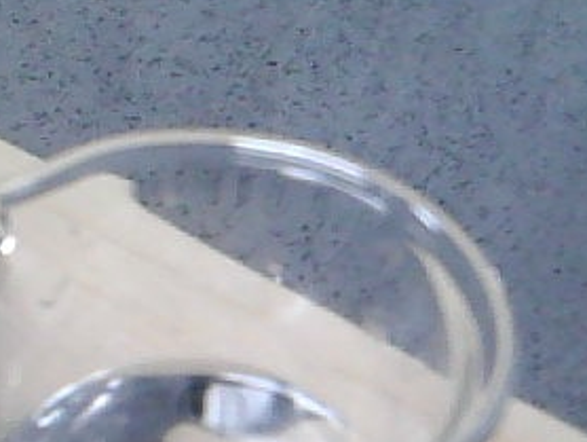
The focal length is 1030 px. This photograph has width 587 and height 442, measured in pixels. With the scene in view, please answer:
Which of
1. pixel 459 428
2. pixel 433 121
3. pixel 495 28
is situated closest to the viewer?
pixel 459 428

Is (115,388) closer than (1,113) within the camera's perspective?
Yes

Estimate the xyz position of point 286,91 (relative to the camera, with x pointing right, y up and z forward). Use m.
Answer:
(-0.003, 0.048, 0.387)

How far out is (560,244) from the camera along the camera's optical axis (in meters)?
0.352

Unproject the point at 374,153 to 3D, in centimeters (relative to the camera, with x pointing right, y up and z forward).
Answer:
(2.8, 2.4, 37.0)

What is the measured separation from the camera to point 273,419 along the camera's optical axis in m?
0.106

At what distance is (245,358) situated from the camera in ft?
0.363

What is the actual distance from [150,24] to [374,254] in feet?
1.027

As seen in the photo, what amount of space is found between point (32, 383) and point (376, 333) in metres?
0.037

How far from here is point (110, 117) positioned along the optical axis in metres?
0.363

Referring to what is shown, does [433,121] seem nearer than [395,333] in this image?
No

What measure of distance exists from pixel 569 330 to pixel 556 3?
0.582 feet

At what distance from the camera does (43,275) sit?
10.2 cm

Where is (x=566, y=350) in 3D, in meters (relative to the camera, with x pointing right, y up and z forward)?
(0.082, -0.039, 0.321)

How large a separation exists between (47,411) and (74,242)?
0.059 ft

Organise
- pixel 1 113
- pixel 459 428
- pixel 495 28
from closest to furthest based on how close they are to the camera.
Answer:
pixel 459 428 → pixel 1 113 → pixel 495 28

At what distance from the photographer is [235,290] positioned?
11.6 cm

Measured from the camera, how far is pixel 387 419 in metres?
0.107

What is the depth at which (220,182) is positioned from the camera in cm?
11.1

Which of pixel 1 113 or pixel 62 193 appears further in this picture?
pixel 1 113

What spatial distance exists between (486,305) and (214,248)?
0.099ft

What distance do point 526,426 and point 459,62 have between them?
0.587 ft

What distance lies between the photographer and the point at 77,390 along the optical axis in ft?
0.338
